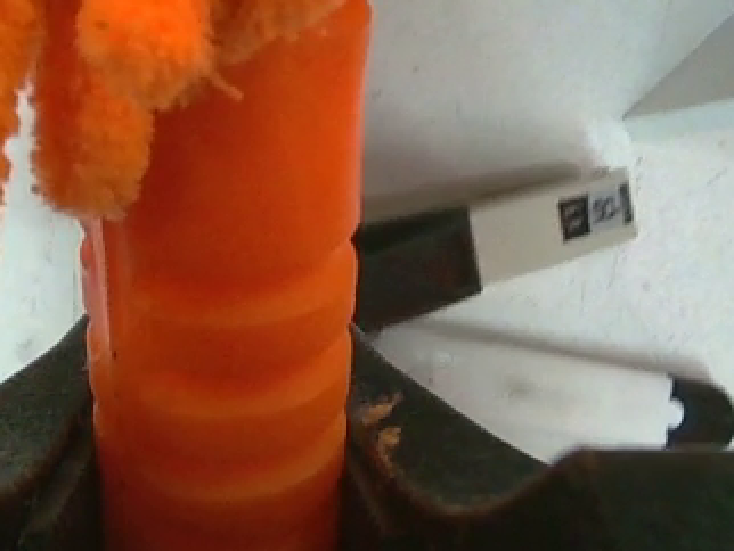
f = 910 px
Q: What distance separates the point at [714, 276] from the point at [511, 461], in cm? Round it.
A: Around 32 cm.
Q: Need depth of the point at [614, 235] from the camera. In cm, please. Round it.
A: 31 cm or so.
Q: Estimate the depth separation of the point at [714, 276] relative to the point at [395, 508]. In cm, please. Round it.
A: The gap is 31 cm.
